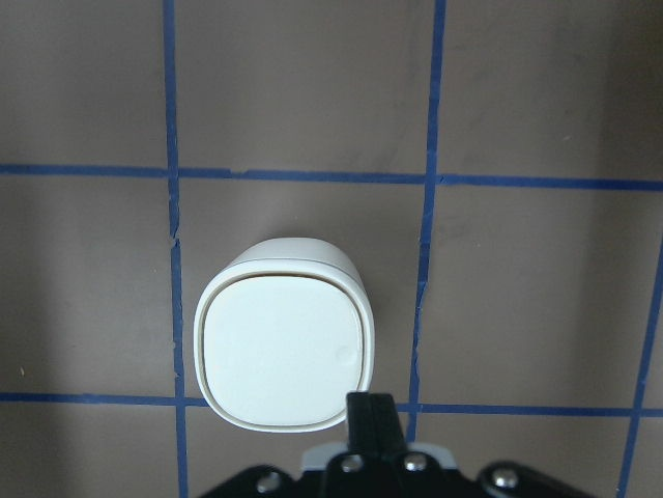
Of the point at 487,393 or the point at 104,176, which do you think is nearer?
the point at 104,176

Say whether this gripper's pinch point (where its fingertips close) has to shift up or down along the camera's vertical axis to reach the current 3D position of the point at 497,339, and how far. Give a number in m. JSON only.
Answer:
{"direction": "down", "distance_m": 0.035}

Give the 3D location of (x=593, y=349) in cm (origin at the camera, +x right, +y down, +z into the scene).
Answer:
(26.0, 10.5, 48.6)

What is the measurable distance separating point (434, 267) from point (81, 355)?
0.369 meters

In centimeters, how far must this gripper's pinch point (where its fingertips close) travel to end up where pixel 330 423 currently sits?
20.2

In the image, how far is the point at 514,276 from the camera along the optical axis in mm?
470

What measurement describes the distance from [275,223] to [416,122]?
0.162 m

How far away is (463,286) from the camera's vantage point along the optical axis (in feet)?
1.550

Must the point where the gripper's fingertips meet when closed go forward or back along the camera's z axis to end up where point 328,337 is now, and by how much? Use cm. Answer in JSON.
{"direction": "forward", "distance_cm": 17.7}

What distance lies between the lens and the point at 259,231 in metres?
0.461

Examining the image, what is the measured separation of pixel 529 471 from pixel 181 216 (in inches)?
16.01

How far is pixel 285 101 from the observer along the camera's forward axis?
43.5 centimetres

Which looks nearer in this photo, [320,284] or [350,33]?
[320,284]

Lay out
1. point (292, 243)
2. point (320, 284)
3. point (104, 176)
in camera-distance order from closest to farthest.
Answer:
point (320, 284)
point (292, 243)
point (104, 176)

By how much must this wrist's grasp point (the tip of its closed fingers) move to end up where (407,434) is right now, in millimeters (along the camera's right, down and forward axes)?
(63, 139, 347)

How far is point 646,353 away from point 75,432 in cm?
60.3

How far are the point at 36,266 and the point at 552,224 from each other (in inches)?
19.82

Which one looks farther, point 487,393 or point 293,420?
point 487,393

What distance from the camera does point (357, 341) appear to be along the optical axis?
338 mm

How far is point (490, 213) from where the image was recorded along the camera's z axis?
457 millimetres

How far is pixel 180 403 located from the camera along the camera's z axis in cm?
49.9

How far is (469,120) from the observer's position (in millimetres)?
439

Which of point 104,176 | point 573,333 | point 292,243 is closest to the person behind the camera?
point 292,243

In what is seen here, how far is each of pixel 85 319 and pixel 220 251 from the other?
6.13 inches

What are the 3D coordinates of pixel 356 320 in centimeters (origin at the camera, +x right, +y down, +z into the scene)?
(1.3, 5.2, 33.7)

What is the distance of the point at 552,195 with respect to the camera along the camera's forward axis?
454 millimetres

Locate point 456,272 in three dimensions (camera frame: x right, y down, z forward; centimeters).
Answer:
(11.6, 2.6, 46.9)
